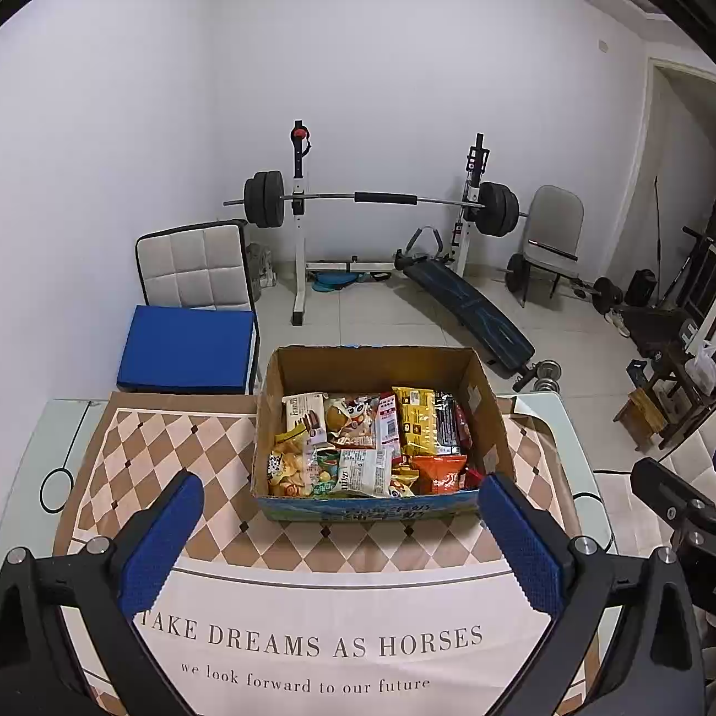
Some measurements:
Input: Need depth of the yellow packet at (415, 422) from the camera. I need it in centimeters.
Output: Looks like 51.4 cm.
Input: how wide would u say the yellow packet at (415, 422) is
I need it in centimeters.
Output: About 5.5 cm across.
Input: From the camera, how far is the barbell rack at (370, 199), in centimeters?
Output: It's roughly 161.9 cm from the lens.
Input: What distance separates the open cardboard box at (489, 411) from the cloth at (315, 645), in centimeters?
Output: I get 41.3 cm.
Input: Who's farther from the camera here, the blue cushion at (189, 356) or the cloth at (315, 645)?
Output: I'd go with the blue cushion.
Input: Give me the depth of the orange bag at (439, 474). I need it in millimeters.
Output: Depth: 447 mm.
